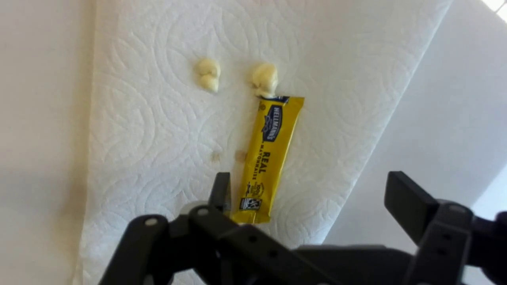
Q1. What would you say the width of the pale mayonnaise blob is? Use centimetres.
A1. My estimate is 1.5 cm.

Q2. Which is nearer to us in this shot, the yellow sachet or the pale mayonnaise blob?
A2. The pale mayonnaise blob, I think.

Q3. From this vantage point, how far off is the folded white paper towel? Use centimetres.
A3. Roughly 16.3 cm from the viewpoint.

